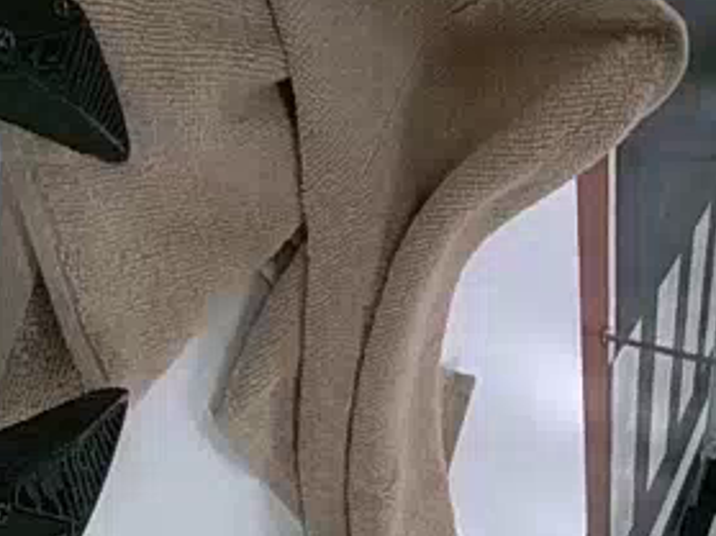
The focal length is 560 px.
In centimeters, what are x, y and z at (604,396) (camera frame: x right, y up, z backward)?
(158.6, -83.0, -362.7)

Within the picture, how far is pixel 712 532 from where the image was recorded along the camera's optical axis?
695.5 cm

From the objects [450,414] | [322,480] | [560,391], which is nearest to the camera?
[322,480]

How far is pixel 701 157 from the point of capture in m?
4.611

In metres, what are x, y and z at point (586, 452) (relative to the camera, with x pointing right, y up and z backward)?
(1.441, -1.171, -3.543)

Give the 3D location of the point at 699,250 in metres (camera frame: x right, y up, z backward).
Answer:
(3.054, 0.160, -5.073)

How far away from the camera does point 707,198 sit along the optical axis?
503.9 centimetres

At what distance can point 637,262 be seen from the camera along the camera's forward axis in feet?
12.113

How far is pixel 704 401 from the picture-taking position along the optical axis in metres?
6.764

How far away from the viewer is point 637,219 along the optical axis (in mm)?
3532

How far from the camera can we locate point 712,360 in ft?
9.877

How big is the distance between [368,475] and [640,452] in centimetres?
521.2

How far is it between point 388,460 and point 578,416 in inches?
15.86

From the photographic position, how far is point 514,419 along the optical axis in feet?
1.616

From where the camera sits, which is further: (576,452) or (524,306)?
(576,452)

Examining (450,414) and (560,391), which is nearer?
(450,414)

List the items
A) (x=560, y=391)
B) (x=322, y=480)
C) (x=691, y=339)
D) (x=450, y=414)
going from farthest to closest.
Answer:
(x=691, y=339), (x=560, y=391), (x=450, y=414), (x=322, y=480)

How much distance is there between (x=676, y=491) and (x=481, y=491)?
7322 millimetres

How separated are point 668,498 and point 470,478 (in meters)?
6.992

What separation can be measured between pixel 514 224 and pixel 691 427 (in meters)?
7.331

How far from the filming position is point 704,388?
6.588 meters

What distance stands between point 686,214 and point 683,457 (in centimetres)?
341.8

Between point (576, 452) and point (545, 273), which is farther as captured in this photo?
point (576, 452)
